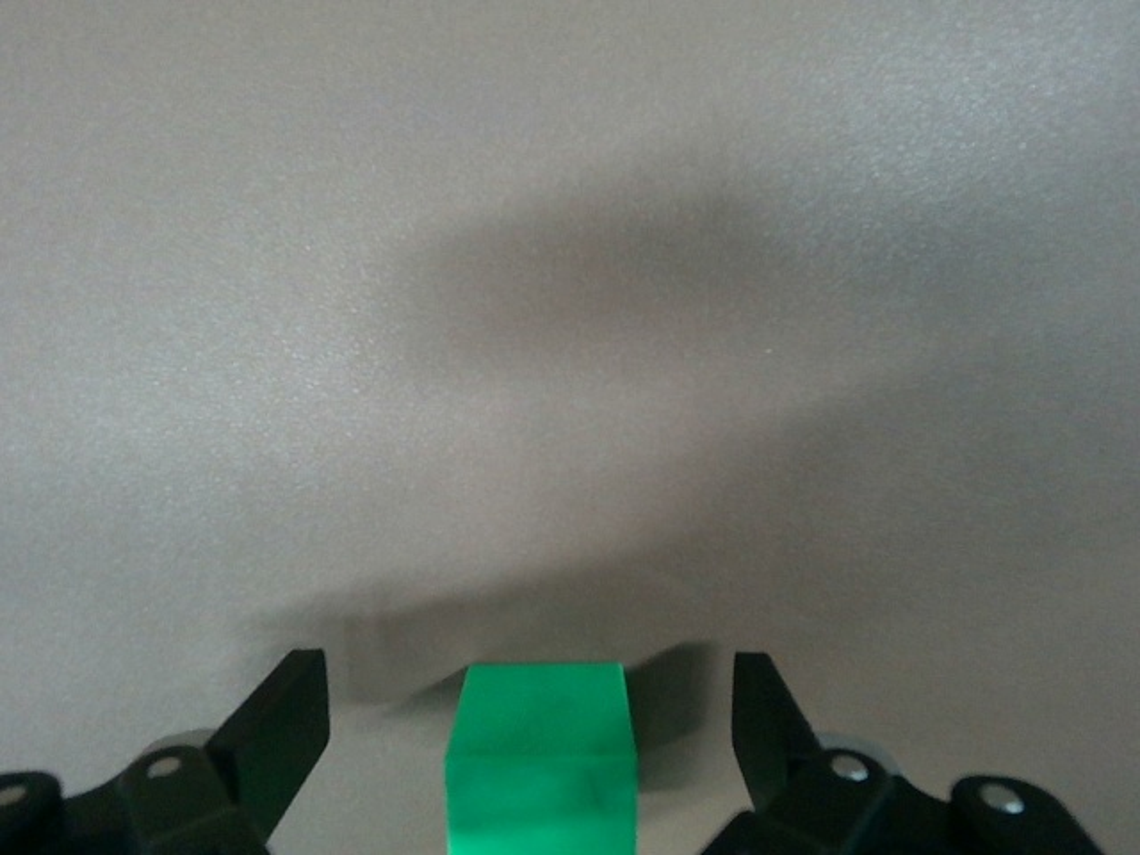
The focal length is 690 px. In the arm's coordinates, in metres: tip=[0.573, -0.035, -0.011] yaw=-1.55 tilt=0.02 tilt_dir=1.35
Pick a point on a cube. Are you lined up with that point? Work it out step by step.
Cube: pixel (540, 754)
Where the gripper would land: (532, 696)
Offset right in the image ≈ 0.005 m
Offset up in the image ≈ 0.007 m (measured parallel to the ground, though from here the point appears below the landing spot)
Image right, in the arm's axes = (cos(yaw), sin(yaw)) = (cos(-1.55), sin(-1.55)) = (0.021, -1.000)
Image up, in the arm's axes = (-sin(yaw), cos(yaw)) = (1.000, 0.021)
Move = offset right × image right + offset up × image up = 0.005 × (0.021, -1.000) + 0.007 × (1.000, 0.021) = (0.007, -0.005) m
Target = tip + move = (0.573, -0.035) + (0.007, -0.005) = (0.580, -0.040) m
Length of the move = √(0.007² + (-0.005)²) = 0.009 m
Lined up (within 0.02 m)? 0.009 < 0.02, so yes
